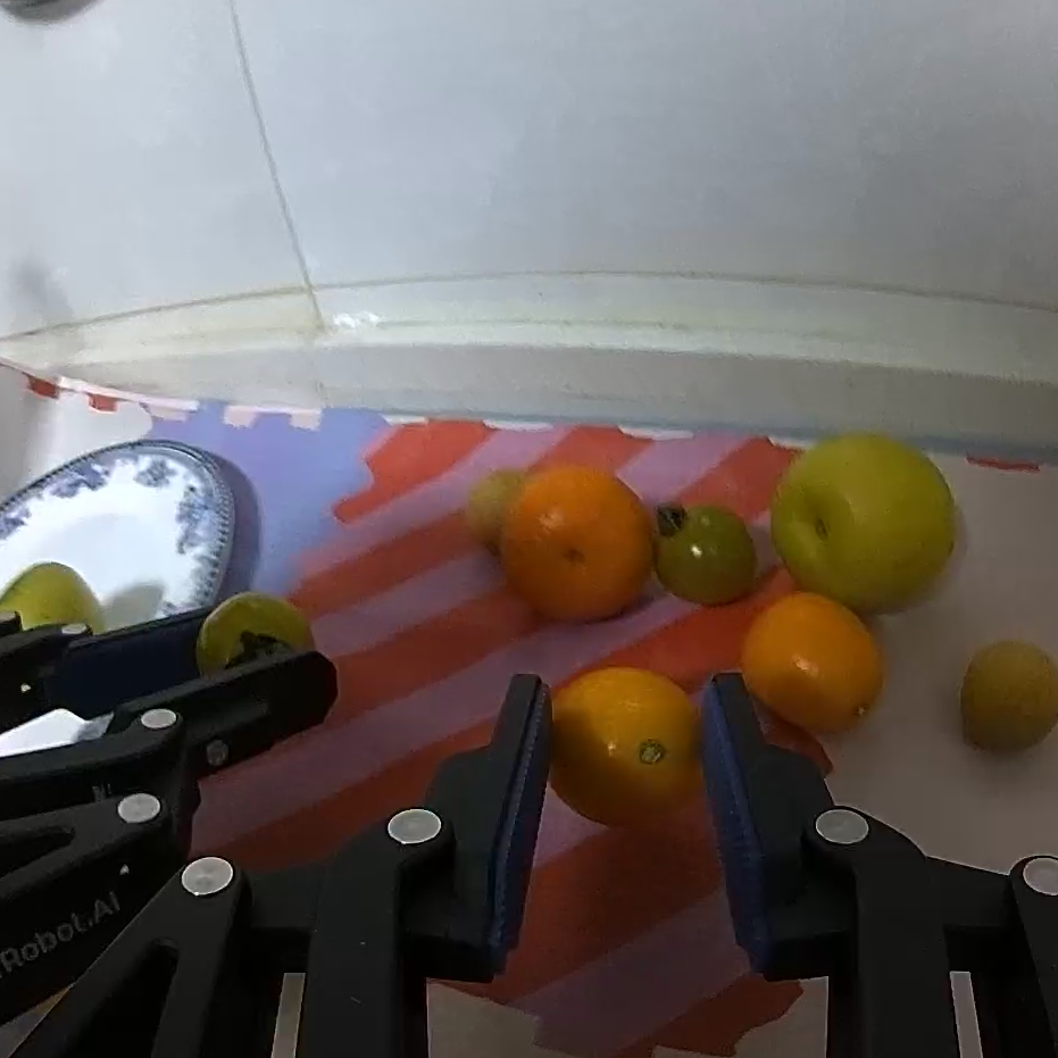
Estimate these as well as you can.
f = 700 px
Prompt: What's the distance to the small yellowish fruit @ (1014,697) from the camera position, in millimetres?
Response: Roughly 141mm

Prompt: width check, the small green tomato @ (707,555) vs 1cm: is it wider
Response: Yes

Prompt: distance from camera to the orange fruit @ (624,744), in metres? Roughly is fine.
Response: Roughly 0.11m

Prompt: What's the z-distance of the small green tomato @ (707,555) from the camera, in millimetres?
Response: Roughly 184mm

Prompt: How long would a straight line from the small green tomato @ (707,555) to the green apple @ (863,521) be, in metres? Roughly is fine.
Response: Roughly 0.04m

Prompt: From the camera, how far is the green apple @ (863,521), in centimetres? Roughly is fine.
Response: Roughly 16cm

